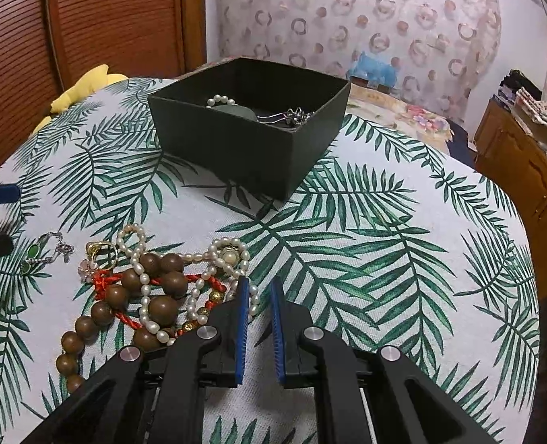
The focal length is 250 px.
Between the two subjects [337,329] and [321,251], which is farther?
[321,251]

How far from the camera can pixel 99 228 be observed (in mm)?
147

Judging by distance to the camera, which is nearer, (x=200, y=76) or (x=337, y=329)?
(x=337, y=329)

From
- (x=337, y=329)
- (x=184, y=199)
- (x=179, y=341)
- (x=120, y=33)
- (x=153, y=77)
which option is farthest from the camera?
(x=153, y=77)

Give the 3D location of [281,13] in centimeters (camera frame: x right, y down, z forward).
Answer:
(9.6, -165.7, 145.4)

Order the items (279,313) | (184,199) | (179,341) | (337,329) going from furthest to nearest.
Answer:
(184,199) > (337,329) > (279,313) > (179,341)

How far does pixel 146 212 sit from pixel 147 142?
9.7 cm

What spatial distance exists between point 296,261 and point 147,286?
8.4 centimetres

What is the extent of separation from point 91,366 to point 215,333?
0.293 ft

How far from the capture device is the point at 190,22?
0.997m

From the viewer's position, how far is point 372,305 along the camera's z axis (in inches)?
5.00

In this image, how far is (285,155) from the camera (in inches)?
5.42

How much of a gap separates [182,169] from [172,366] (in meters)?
0.160

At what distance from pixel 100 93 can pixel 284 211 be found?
411 millimetres

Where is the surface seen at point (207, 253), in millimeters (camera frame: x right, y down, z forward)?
(-38, 18, 140)

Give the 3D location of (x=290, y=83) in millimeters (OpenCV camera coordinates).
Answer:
(18, -139, 223)

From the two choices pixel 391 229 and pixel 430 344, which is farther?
pixel 391 229

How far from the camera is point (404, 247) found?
0.153 m

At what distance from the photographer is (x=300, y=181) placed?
180 millimetres

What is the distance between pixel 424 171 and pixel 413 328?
0.529ft

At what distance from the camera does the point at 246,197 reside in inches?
6.77

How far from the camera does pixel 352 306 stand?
12.7 cm

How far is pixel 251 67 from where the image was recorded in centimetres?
22.8
